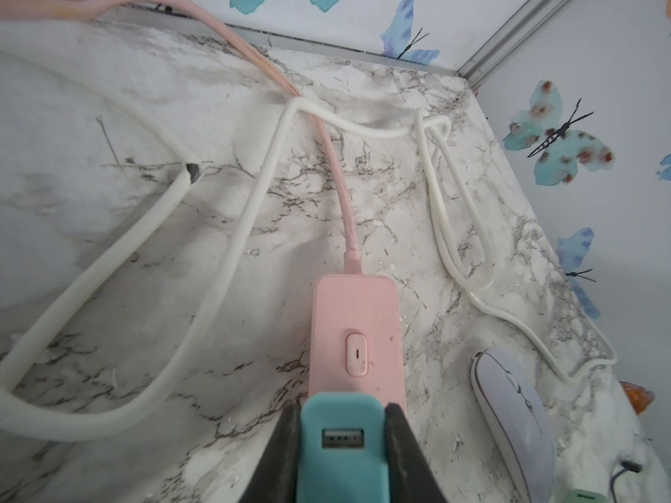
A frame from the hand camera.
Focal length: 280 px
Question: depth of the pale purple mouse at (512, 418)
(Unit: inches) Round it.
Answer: approximately 8 inches

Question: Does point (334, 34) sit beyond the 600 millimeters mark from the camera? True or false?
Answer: false

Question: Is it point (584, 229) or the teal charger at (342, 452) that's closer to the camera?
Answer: the teal charger at (342, 452)

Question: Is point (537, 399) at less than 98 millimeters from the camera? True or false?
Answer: false

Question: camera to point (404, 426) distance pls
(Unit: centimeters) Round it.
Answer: approximately 7 centimeters

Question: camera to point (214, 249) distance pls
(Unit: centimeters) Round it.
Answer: approximately 14 centimeters

